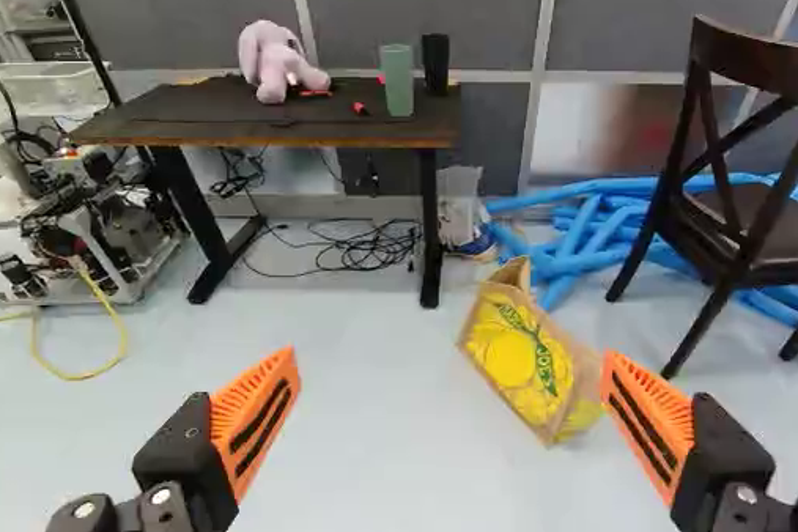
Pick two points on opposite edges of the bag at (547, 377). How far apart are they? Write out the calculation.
True size ~ 45.3 cm
Opposite edges: (479, 285), (585, 428)
Size in pixels = sqrt((585 - 479)**2 + (428 - 285)**2) = 178 px
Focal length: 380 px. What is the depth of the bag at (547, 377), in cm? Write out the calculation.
Depth = focal length * true size / size in pixels = 380 * 45.3 / 178 = 96.7 cm
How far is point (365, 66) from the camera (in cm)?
138.0
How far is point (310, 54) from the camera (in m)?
1.35
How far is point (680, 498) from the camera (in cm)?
11.8
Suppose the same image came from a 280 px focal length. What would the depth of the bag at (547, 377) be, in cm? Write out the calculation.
Depth = focal length * true size / size in pixels = 280 * 45.3 / 178 = 71.3 cm
